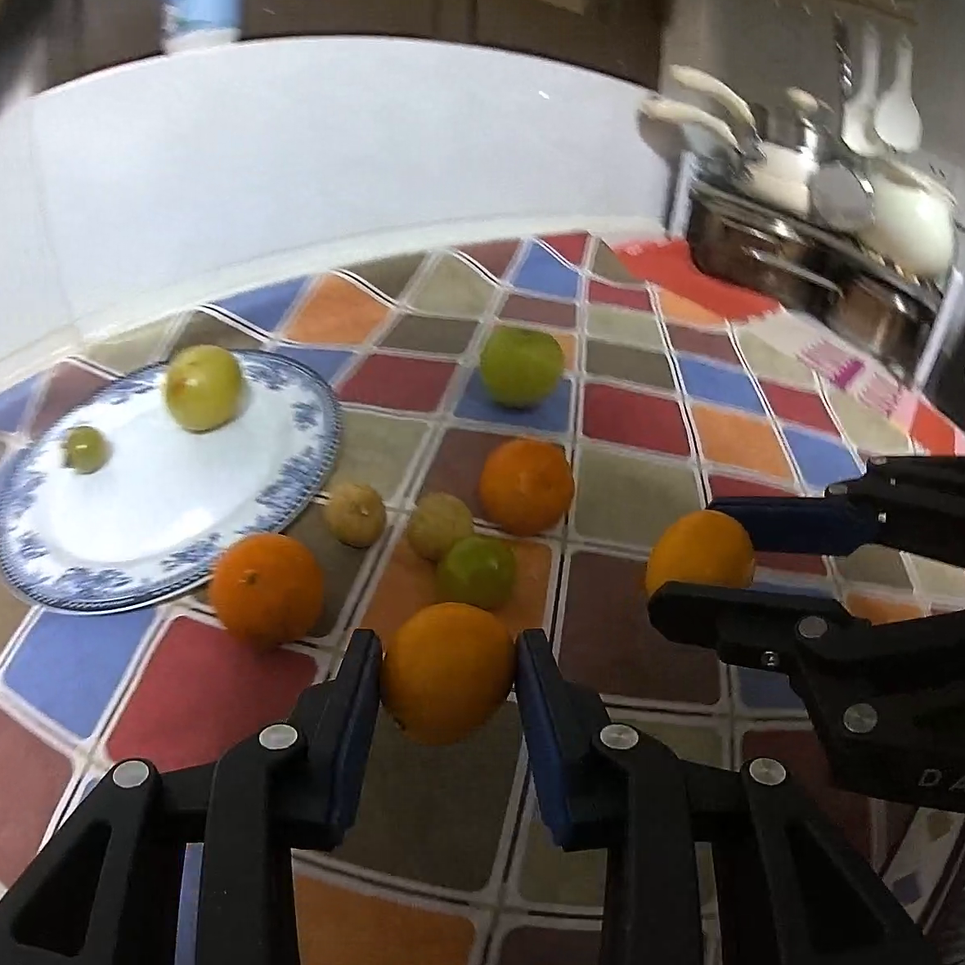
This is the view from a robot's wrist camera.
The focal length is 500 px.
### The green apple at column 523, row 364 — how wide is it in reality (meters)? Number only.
0.047

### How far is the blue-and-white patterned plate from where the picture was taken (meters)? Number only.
0.211

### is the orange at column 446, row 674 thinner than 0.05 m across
Yes.

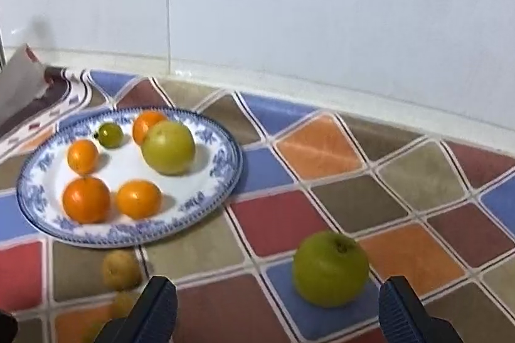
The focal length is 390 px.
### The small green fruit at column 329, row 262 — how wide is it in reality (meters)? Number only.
0.048

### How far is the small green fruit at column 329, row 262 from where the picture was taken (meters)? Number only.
0.227

